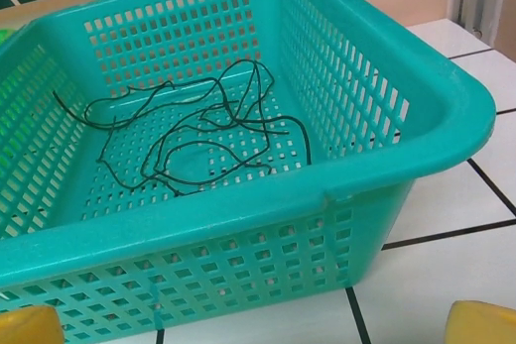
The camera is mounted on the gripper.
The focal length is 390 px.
How far should the hand move laterally to line up with the teal basket at 226,211?
left: 0.007 m
What is the depth gap between the gripper fingertips and the teal basket at 226,211, along the approach direction only?
0.024 m
In the gripper's camera frame: up or down to point at the teal basket at 226,211?
up
